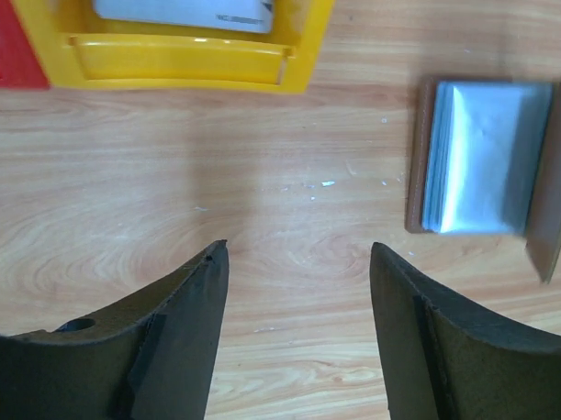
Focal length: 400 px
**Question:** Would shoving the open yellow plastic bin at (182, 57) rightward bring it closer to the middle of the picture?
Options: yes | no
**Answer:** yes

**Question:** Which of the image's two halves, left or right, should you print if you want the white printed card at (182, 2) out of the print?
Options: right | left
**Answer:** right

